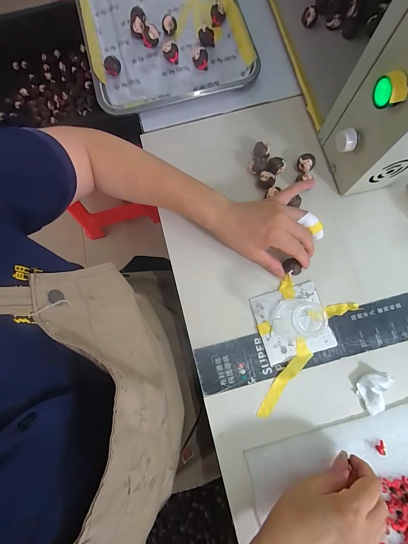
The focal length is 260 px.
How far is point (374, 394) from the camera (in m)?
0.314
